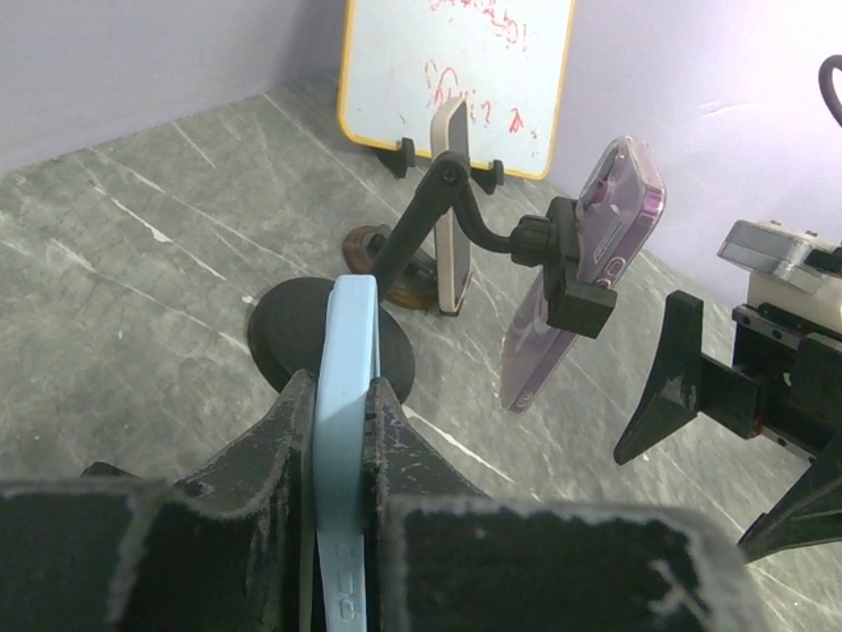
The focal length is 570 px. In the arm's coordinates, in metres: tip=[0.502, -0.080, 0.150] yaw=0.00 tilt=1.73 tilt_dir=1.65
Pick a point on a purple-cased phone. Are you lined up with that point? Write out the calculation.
Purple-cased phone: at (624, 190)
Spot straight below the gripper: (346, 385)
Offset right in the picture ≈ 0.111 m
Offset up in the picture ≈ 0.127 m
Picture right, in the arm's axes = (cos(yaw), sin(yaw)) = (cos(0.00), sin(0.00)) = (1.000, 0.000)
Picture up, in the arm's axes = (-sin(yaw), cos(yaw)) = (0.000, 1.000)
Move = offset right × picture right + offset up × picture up = 0.111 × (1.000, 0.000) + 0.127 × (0.000, 1.000) = (0.111, 0.127) m
Target = tip + move = (0.502, -0.080) + (0.111, 0.127) = (0.613, 0.047) m
Distance to move = √(0.111² + 0.127²) = 0.169 m
Lined up (within 0.02 m)? 0.169 ≥ 0.02, so no
